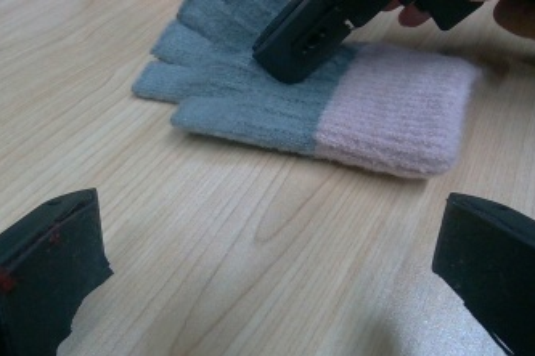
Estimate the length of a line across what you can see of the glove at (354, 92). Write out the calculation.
True span ≈ 15.4 cm
Opposite edges: (155, 49), (462, 116)
Span in pixels = √((462 - 155)² + (116 - 49)²) = 314 px
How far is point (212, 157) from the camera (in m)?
0.156
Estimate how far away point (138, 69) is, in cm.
20.4
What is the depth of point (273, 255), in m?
0.125
